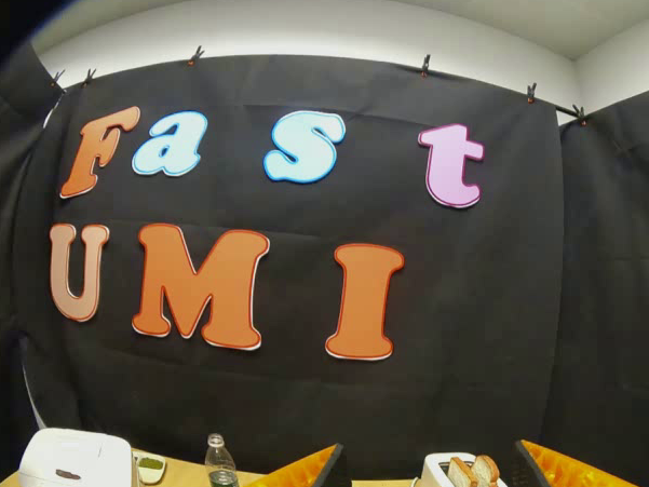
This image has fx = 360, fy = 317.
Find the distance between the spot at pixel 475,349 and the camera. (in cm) 76.4 cm
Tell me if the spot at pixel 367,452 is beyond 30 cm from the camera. yes
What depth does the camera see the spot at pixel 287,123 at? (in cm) 90.9 cm
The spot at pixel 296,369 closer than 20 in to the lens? no
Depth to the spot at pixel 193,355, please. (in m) 0.801 m
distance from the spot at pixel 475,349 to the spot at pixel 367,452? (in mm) 418 mm
